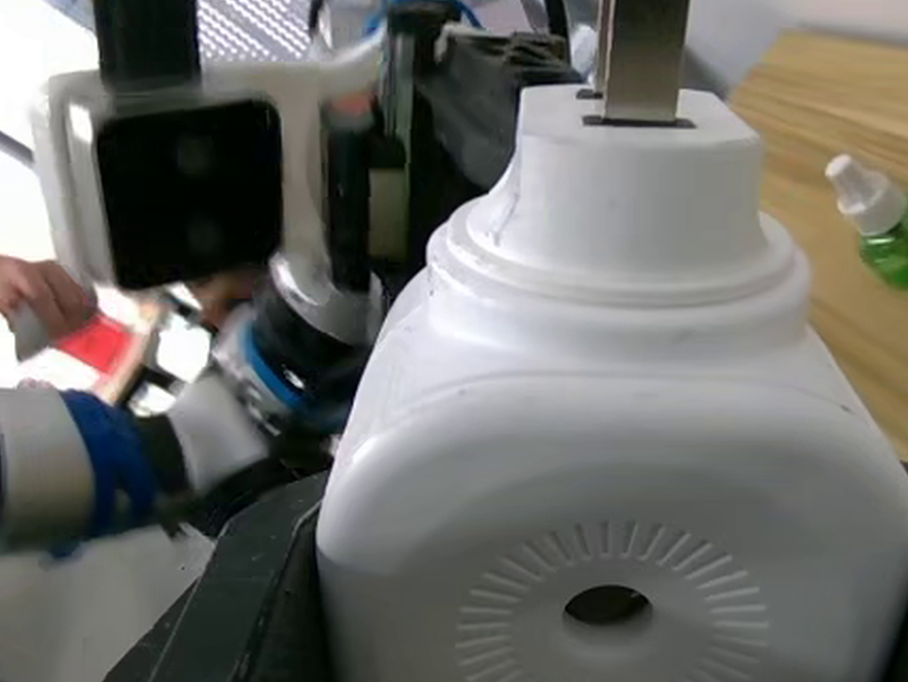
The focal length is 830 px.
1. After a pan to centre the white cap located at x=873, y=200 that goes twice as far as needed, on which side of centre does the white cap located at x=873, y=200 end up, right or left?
Left
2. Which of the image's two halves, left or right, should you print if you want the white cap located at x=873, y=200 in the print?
Right
